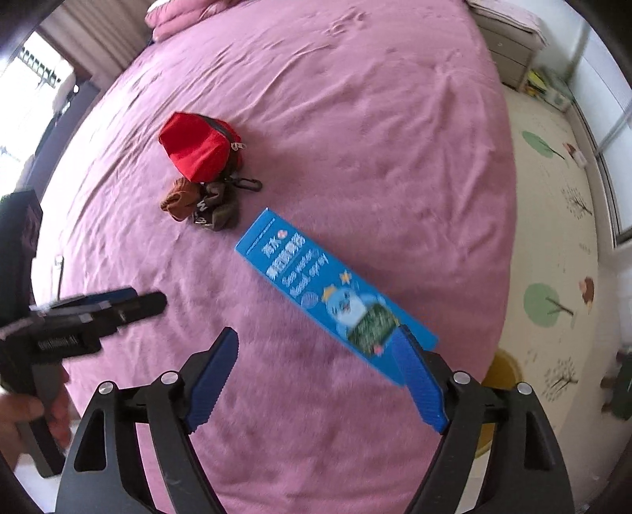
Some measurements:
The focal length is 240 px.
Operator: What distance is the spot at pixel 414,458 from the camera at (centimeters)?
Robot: 17.0 centimeters
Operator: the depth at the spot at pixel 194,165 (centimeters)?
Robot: 23.4 centimeters
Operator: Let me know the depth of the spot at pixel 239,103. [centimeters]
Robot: 31.2 centimeters
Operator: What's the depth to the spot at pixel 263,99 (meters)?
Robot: 0.300 meters
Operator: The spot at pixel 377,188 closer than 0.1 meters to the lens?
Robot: no
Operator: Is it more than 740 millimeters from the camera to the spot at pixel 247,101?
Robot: no
